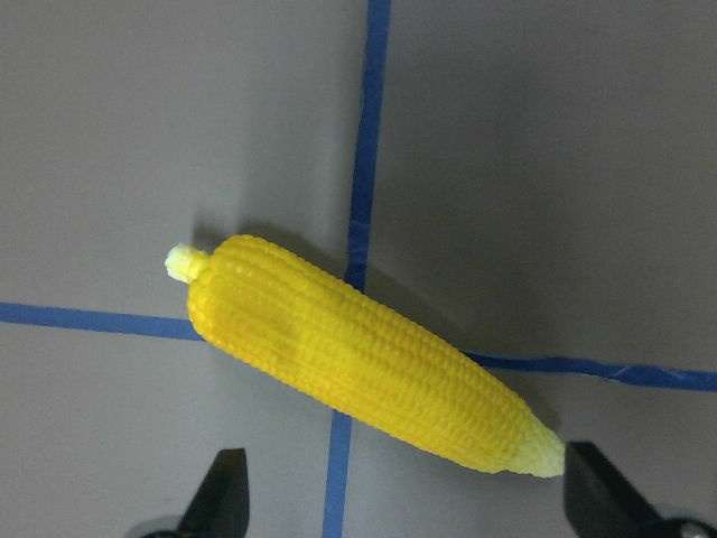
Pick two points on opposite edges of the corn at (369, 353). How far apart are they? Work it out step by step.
Real size ≈ 5.1 cm
Opposite edges: (340, 410), (392, 311)
Apparent size = sqrt((392 - 340)^2 + (410 - 311)^2) = 112 px
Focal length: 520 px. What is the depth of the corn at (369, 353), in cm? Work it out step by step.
Depth = focal length * real size / apparent size = 520 * 5.1 / 112 = 23.7 cm
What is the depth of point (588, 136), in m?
0.255
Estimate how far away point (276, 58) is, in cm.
25.2
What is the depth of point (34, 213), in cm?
27.0
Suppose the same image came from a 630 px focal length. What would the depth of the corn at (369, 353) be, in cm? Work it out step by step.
Depth = focal length * real size / apparent size = 630 * 5.1 / 112 = 28.7 cm
